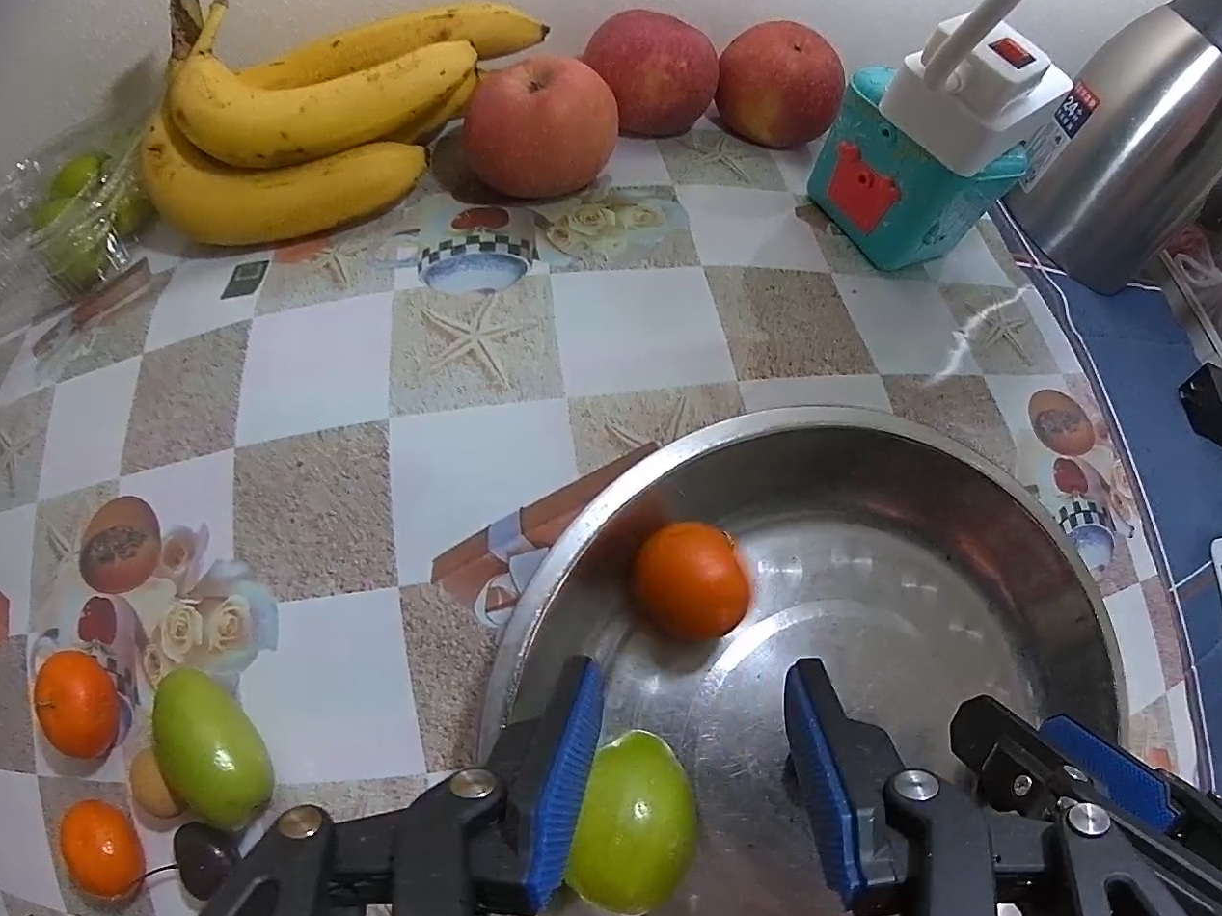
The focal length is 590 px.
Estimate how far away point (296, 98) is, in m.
0.163
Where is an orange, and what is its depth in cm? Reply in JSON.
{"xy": [690, 580], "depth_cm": 16.8}
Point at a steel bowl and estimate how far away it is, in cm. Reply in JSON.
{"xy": [1016, 532], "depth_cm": 20.2}
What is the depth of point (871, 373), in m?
0.241
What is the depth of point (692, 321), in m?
0.231
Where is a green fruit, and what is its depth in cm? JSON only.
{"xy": [632, 821], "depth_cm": 13.8}
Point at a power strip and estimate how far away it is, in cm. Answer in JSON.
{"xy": [968, 111], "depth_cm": 16.2}
